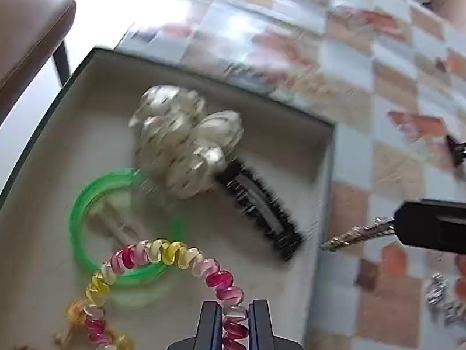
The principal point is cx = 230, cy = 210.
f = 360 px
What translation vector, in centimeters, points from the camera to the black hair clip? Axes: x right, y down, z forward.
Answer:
(1.8, -0.7, 25.3)
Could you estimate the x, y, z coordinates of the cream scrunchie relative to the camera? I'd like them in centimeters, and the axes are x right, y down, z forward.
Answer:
(-3.3, -4.4, 21.9)
